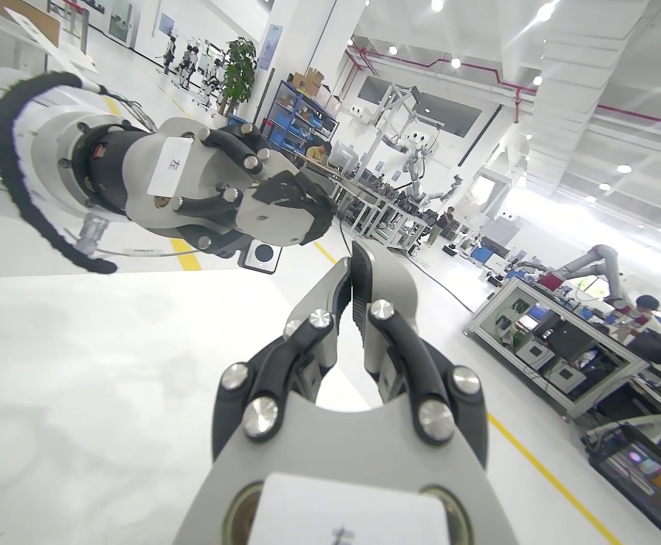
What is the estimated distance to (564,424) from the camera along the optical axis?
2.129 meters

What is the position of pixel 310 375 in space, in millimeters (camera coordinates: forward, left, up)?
(78, 14, -41)

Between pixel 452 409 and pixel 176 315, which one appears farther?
pixel 176 315

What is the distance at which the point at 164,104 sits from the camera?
375.9 cm

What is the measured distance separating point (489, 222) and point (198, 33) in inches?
322.58

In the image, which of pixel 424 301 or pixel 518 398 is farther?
pixel 424 301

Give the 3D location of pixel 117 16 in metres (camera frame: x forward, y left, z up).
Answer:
(4.454, 4.573, 4.688)

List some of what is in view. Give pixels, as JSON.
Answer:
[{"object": "thin strap", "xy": [342, 232]}]

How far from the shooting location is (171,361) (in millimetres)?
338

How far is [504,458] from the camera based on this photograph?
1433mm

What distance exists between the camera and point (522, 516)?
116.2 cm

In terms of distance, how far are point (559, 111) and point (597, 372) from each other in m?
4.101

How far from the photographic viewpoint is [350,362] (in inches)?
60.57

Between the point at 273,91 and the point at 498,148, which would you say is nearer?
the point at 273,91

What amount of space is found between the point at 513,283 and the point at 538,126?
12.571 feet

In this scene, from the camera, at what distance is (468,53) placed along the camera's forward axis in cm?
459.7

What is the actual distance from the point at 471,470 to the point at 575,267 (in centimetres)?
359.4

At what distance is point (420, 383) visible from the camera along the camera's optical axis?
0.210ft
